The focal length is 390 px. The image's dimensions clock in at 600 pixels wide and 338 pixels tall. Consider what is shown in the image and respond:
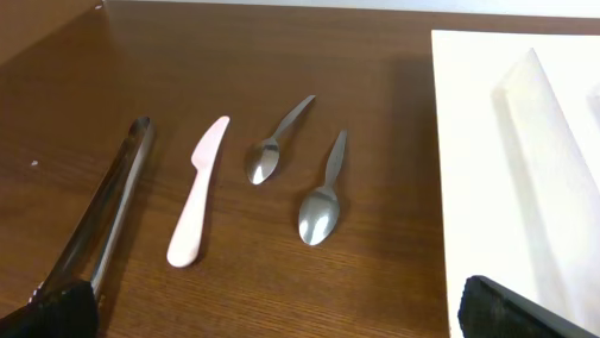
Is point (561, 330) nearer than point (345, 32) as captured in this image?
Yes

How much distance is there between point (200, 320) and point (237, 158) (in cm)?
14.7

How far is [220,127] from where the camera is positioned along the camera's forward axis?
369mm

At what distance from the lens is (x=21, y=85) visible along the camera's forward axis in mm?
457

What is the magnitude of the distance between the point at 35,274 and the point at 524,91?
0.426 meters

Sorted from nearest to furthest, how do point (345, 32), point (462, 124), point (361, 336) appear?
point (361, 336)
point (462, 124)
point (345, 32)

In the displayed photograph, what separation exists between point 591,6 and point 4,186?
0.692 metres

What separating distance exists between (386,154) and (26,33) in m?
0.538

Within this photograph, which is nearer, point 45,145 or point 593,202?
point 593,202

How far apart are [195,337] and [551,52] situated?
15.28 inches

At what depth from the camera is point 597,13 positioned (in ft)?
1.654

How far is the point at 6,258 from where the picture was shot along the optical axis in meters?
0.272

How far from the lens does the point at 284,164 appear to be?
1.092 feet

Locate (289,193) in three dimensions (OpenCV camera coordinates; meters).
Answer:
(-0.009, 0.019, 0.308)

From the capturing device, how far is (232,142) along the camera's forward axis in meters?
0.358

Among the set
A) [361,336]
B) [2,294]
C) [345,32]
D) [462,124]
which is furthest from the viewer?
[345,32]

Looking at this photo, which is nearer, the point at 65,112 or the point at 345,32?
the point at 65,112

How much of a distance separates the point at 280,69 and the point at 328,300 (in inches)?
11.50

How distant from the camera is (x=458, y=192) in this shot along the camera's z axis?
0.769ft

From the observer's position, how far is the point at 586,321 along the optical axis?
0.222 meters

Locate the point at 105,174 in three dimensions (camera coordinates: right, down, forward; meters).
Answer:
(-0.171, 0.005, 0.330)

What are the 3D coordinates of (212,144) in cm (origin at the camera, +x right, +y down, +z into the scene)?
(-8.1, -2.2, 35.1)

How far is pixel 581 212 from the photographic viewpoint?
0.242m
